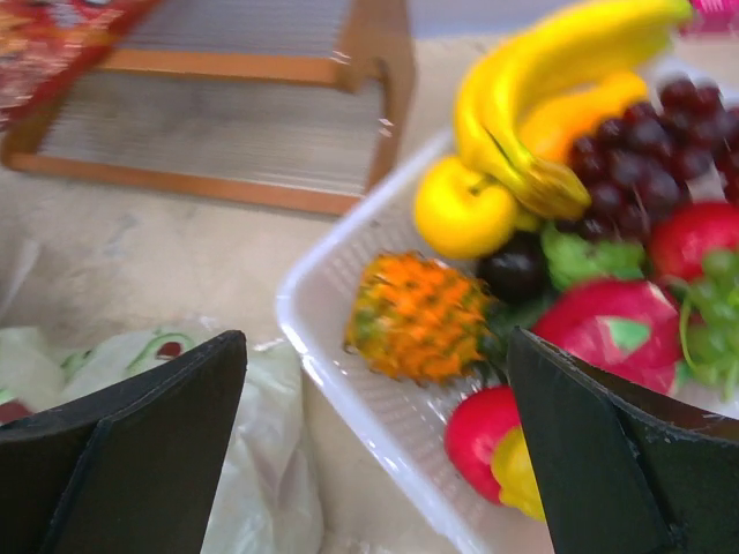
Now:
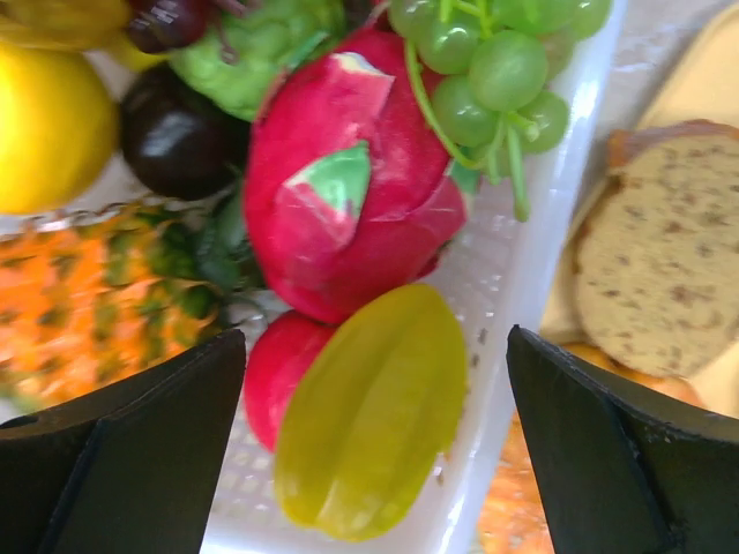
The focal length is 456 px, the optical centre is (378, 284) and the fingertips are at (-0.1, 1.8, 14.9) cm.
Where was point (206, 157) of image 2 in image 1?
[521, 283]
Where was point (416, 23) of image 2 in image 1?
[705, 300]
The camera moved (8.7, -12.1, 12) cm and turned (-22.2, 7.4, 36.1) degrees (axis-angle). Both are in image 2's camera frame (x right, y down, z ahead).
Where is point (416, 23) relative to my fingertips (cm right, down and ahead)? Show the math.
Match in image 1: (705, 300)
Lens distortion: too large to triangulate
Depth by eye ≈ 13.5 cm
Right of the camera = (x - centre x) · depth / focal length = (416 - 378) · 13.5 / 456 = 1.1 cm
Down from the camera = (y - centre y) · depth / focal length = (23 - 284) · 13.5 / 456 = -7.7 cm
From the fingertips = (right, down, depth) - fingertips = (1.1, -7.7, 13.5) - (-0.1, 1.8, 14.9) = (1.2, -9.5, -1.4) cm
Between the fingers? no
